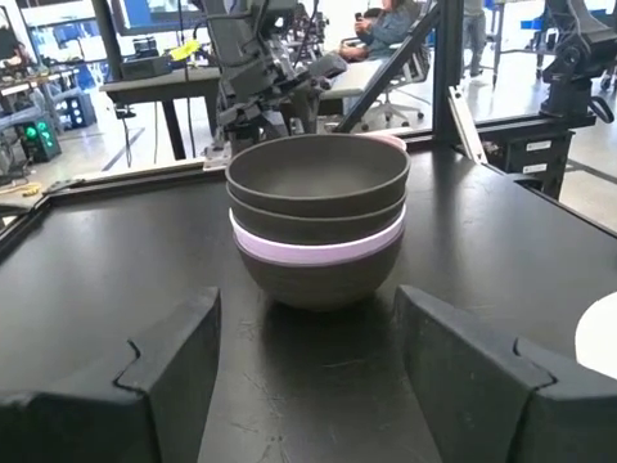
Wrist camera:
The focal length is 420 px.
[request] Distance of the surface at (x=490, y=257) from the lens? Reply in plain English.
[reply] 433 mm.
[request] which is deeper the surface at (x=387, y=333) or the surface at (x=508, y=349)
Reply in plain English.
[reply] Farther: the surface at (x=387, y=333)
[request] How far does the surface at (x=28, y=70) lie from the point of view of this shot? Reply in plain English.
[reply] It's 4174 mm away.
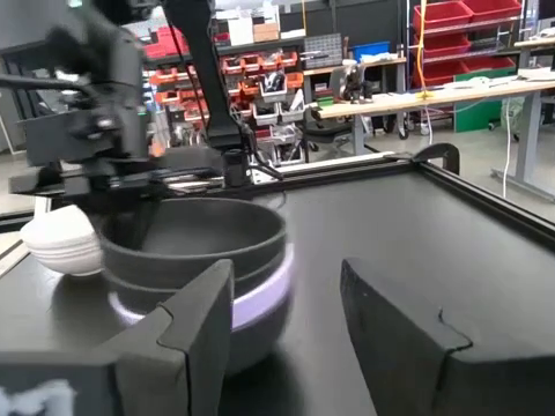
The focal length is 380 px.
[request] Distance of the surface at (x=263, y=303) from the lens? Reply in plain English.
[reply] 255 mm.
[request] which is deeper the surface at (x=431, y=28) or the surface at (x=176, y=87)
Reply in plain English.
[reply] Farther: the surface at (x=431, y=28)
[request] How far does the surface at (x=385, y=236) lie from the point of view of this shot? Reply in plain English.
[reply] It's 520 mm away.
